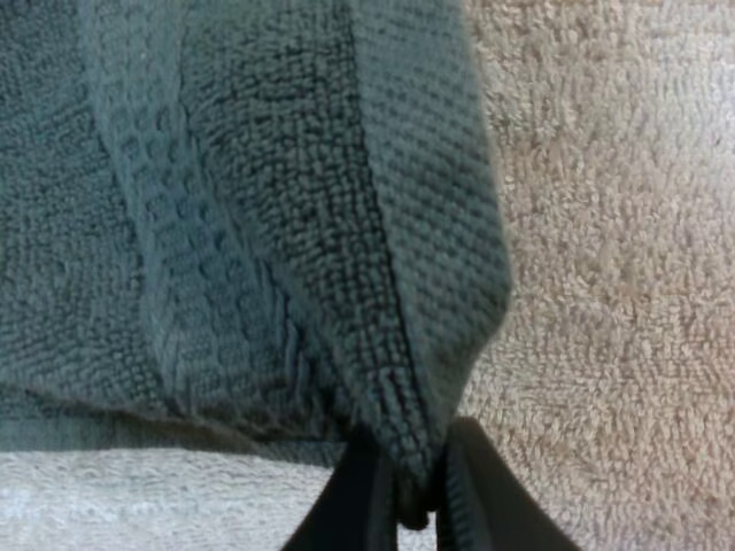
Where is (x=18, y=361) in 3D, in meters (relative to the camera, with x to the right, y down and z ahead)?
(-0.074, 0.015, 0.146)

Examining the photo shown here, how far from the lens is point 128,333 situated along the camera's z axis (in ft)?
0.463

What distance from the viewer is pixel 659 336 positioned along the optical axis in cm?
16.5

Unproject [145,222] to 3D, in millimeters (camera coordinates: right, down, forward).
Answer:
(-46, -13, 139)

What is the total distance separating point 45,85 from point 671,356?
150 millimetres

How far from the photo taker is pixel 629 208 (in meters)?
0.159

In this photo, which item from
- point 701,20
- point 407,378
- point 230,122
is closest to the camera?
point 407,378

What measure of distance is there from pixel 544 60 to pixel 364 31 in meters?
0.048

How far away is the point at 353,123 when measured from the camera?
0.120 metres

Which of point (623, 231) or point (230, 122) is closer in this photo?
point (230, 122)

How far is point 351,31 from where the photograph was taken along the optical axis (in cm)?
12.3

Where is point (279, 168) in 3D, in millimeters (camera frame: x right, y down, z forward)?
(-17, -21, 123)

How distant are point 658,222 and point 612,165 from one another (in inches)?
0.67

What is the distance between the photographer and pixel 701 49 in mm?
154

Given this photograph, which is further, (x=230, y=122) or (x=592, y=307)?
(x=592, y=307)

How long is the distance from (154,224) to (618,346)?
0.351ft

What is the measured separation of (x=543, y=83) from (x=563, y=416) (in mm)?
77

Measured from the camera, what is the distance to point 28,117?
0.479 feet

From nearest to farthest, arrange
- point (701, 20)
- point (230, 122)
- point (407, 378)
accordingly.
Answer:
point (407, 378), point (230, 122), point (701, 20)

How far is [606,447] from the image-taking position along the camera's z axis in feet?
0.555

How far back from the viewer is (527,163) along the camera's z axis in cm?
15.4

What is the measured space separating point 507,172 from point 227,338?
0.228 feet

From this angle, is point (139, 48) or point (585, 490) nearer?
point (139, 48)
